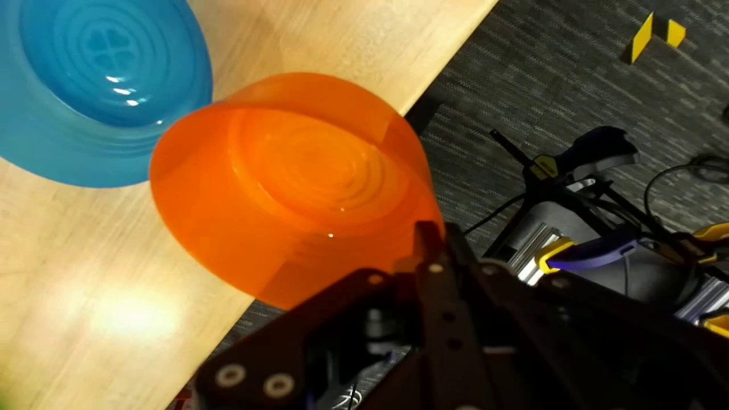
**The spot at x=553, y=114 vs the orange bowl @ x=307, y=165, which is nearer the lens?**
the orange bowl @ x=307, y=165

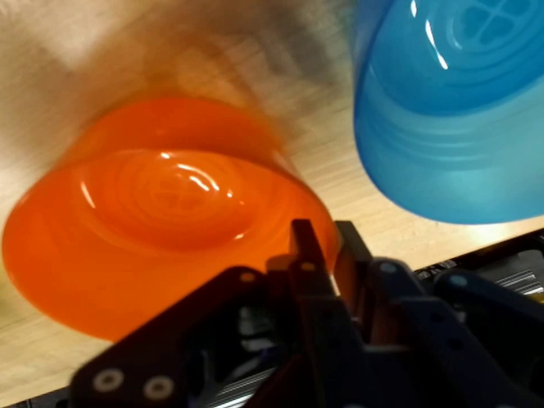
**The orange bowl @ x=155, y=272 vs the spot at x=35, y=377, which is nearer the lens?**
the orange bowl @ x=155, y=272

